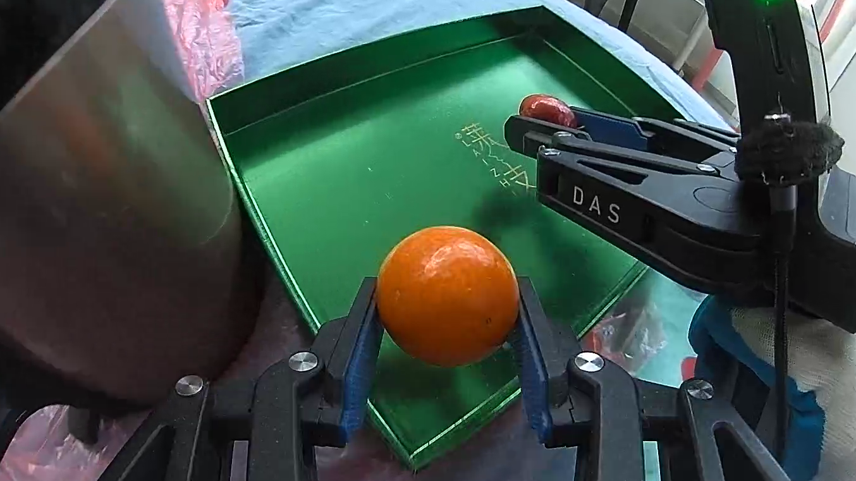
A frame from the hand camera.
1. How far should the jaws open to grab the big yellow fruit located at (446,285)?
The big yellow fruit located at (446,285) has a width of 3.6 cm.
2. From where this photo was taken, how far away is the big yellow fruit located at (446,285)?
The distance between the lens and the big yellow fruit located at (446,285) is 8.9 cm.
